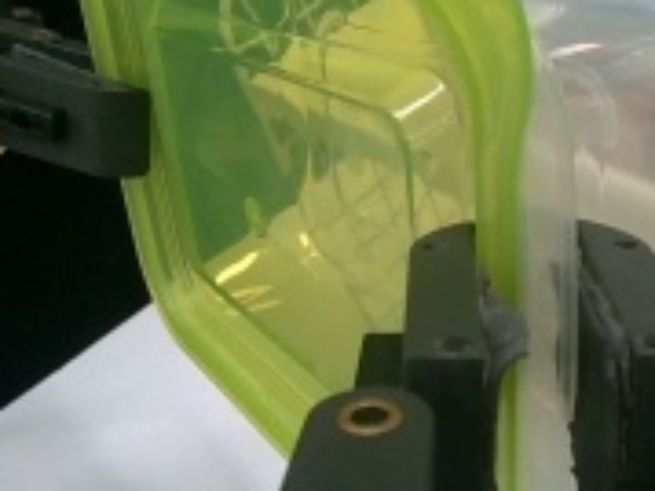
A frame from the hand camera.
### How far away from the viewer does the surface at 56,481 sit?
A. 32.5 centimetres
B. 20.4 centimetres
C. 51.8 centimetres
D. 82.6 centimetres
C

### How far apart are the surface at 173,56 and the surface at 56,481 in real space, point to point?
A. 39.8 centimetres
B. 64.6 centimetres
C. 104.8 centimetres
A

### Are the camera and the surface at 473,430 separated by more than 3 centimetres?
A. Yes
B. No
A

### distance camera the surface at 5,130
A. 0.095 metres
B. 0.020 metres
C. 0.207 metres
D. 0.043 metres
C

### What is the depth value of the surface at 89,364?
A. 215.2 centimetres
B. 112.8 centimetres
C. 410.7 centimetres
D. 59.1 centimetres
D

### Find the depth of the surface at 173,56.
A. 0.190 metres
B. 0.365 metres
A

